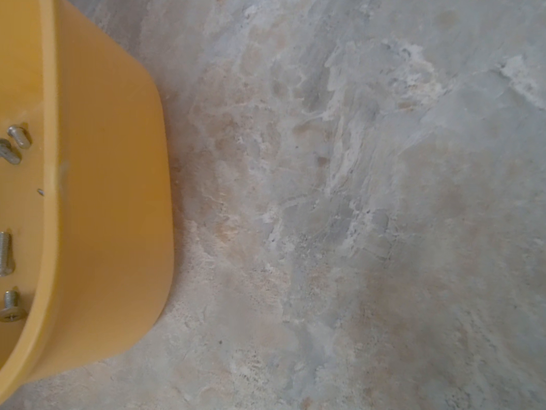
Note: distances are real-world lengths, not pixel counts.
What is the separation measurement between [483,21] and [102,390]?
236mm

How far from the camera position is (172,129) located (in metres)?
0.20

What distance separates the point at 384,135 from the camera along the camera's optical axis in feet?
0.46

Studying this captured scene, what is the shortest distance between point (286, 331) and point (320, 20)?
5.15 inches

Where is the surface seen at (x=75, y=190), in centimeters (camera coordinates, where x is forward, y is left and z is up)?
(12.4, 6.1, 0.4)

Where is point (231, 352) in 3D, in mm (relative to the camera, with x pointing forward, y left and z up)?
(157, 17, -62)

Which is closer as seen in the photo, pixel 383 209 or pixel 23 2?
pixel 383 209

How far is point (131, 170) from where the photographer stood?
153 mm

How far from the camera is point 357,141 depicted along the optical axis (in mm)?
146

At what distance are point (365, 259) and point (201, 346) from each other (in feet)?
0.28

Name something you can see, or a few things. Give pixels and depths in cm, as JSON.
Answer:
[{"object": "box", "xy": [105, 182], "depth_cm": 13.7}]

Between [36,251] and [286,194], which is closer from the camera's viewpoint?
[286,194]

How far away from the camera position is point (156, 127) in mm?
180

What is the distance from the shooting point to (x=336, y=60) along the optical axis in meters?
0.16

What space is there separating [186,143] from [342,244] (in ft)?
0.32

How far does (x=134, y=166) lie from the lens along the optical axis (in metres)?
0.16

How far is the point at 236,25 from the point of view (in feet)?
0.62

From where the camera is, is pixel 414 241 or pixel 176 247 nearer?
pixel 414 241
